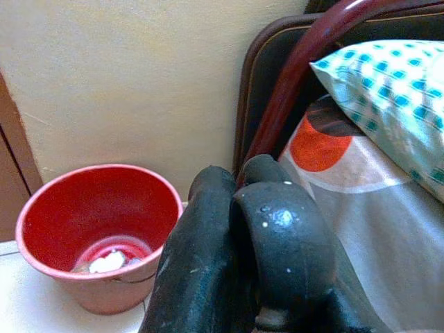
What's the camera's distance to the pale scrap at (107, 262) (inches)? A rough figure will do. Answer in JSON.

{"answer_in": 28}

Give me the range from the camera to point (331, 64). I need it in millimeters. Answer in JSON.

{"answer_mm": 425}

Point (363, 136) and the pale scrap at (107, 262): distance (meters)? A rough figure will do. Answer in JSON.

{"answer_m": 0.65}

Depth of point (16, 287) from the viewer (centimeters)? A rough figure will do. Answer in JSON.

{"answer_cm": 64}

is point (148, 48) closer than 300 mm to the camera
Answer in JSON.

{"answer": false}

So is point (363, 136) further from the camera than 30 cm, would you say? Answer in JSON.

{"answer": true}

